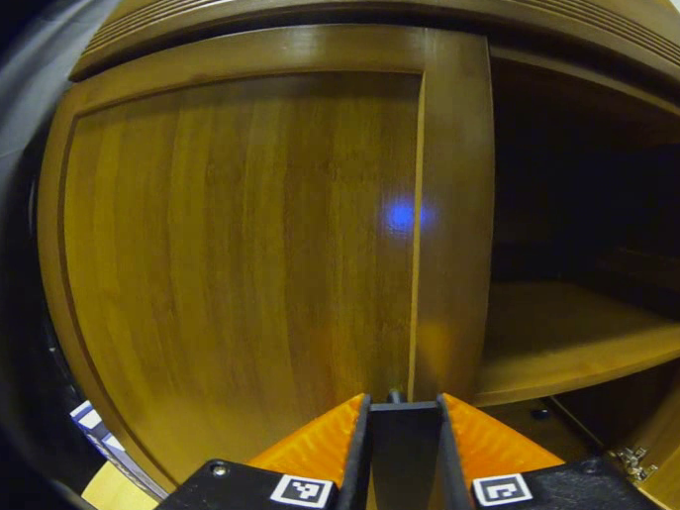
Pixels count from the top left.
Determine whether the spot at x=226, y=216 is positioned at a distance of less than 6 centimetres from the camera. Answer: No.
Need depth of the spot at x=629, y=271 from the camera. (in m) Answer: 0.249 metres.
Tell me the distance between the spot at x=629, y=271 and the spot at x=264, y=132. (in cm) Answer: 38.9 centimetres.
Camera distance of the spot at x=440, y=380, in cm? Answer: 13.7 centimetres.
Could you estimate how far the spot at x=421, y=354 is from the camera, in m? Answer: 0.135 metres.
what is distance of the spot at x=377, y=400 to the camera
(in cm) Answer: 14.4 centimetres.
